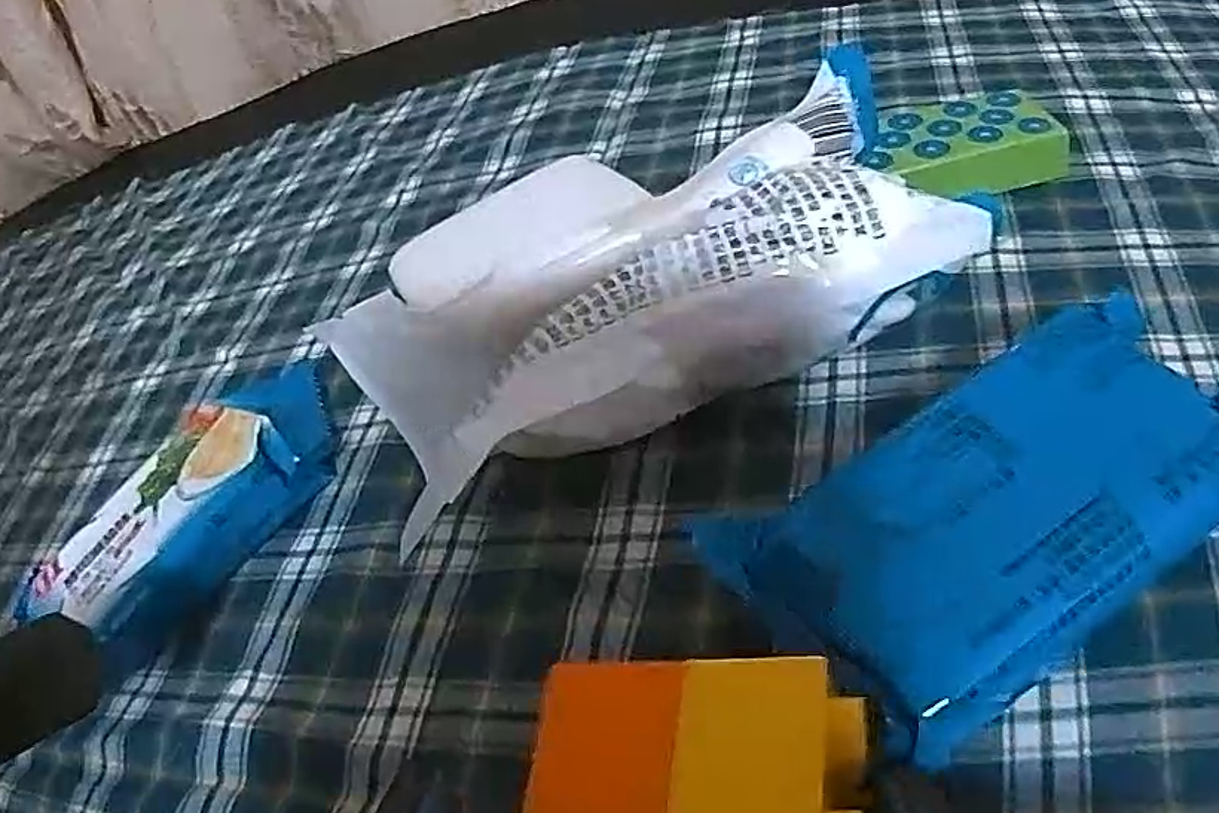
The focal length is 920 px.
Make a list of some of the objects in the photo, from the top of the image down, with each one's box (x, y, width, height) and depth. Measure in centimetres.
1. white plastic package: [324, 59, 669, 495]; 16.0 cm
2. green toy block: [861, 89, 209, 109]; 20.4 cm
3. blue snack package: [12, 361, 322, 318]; 19.2 cm

